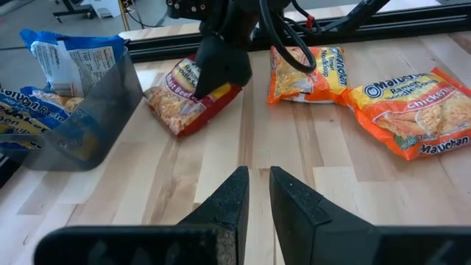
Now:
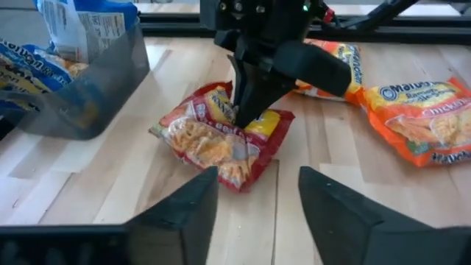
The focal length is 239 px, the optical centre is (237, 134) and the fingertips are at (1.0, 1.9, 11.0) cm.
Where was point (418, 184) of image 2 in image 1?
[411, 177]
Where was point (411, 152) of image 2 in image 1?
[399, 146]
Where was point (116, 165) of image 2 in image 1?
[118, 193]
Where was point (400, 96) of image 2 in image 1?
[385, 92]
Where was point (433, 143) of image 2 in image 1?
[420, 136]
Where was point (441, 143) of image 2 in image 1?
[428, 134]
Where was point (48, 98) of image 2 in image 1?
[48, 135]
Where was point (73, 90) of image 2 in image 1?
[71, 124]
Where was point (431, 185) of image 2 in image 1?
[425, 177]
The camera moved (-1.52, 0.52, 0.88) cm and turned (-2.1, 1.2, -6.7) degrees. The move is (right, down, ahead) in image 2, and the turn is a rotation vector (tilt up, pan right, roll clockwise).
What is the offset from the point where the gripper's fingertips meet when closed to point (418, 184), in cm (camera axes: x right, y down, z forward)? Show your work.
In image 1: (411, 177)
Lens distortion: small
With the camera's turn undone = (411, 177) rotated by (2.1, -1.2, 6.7) degrees = (397, 187)
Shift in x = 397 - 418 = -21 px
Pixels from centre = 397 - 237 = 160 px
Depth = (focal length × move right - pixels from centre × move ahead) / shift = (239 × (-1.52) - 160 × 0.88) / (-21) = (-363.28 - 140.8) / (-21) = -504.08 / (-21) = 24.0 cm
Right of the camera ≈ 18.4 cm
Down from the camera ≈ 5.1 cm
From the fingertips = (right, down, depth) - fingertips = (18.4, 5.1, 24.0) - (1.0, 1.9, 11.0) = (17.4, 3.2, 13.0) cm
Would closing now pinch that exact spot? no
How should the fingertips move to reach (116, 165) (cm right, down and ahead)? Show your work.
In image 1: (118, 193)
Lens distortion: small
With the camera's turn undone = (118, 193) rotated by (2.1, -1.2, 6.7) degrees = (107, 170)
Shift in x = 107 - 116 = -9 px, too small to triangulate
Estimated depth ≈ 27.1 cm
Right of the camera = (x - centre x) × depth / focal length = (116 - 237) × 27.1 / 239 = -13.7 cm
Down from the camera = (y - centre y) × depth / focal length = (165 - 134) × 27.1 / 239 = 3.5 cm
From the fingertips = (right, down, depth) - fingertips = (-13.7, 3.5, 27.1) - (1.0, 1.9, 11.0) = (-14.7, 1.6, 16.1) cm
Would closing now pinch that exact spot? no
